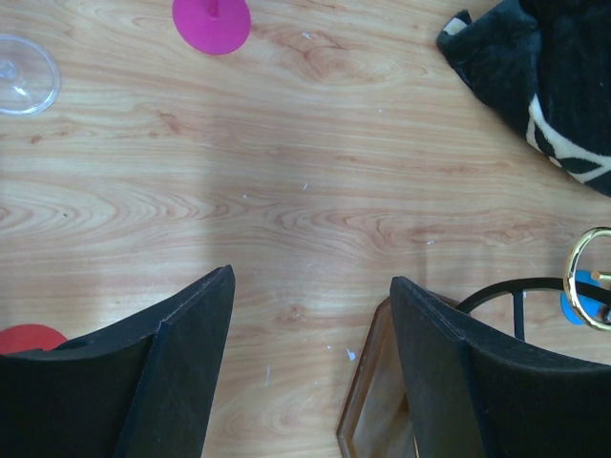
[request] Find the distance between the spot at (28, 283) and the camera.
(1) 0.320 metres
(2) 0.176 metres
[reply] (1) 0.320 metres
[request] How far is it from the spot at (210, 259) over to the spot at (90, 253)?
(1) 0.150 metres
(2) 0.076 metres
(3) 0.106 metres
[reply] (3) 0.106 metres
[request] Looking at this photo, is the spot at (90, 253) or the spot at (525, 190) farther from where the picture was taken?
(1) the spot at (525, 190)
(2) the spot at (90, 253)
[reply] (1) the spot at (525, 190)
